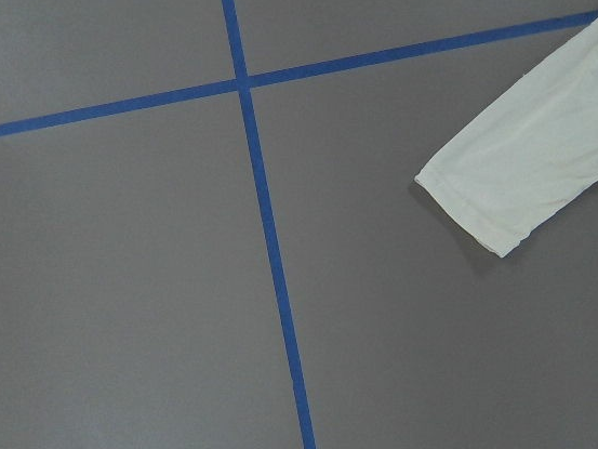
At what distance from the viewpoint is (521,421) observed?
0.415m

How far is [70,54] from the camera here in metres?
0.427

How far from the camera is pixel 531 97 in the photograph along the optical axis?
1.350ft

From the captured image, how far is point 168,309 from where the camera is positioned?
0.426 meters

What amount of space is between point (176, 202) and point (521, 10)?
12.86 inches

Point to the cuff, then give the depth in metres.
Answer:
(479,205), 0.411 metres

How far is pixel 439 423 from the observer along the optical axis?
417 millimetres

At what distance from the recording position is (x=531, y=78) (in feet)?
1.350

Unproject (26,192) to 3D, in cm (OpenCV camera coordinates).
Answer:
(-23.1, -2.7, 43.0)

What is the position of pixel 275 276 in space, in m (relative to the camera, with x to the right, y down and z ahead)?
(-0.020, 0.044, 0.422)

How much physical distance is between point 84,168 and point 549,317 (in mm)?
409

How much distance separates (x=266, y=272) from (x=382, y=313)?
103 mm

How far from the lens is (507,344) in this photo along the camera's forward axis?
0.415 meters

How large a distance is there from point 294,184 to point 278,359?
0.148 m

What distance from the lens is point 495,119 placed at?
1.354ft
